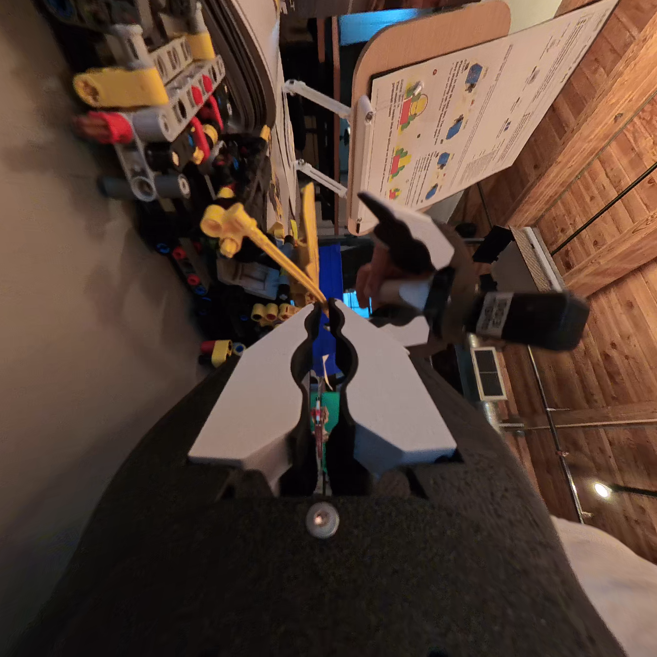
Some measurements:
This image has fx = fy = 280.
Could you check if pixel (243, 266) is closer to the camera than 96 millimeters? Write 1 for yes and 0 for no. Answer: 0
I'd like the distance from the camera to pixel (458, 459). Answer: Along the camera's viewing axis, pixel (458, 459) is 64 millimeters out.
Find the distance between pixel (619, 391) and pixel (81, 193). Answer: Going straight from pixel (619, 391) to pixel (81, 193) covers 3845 millimeters.
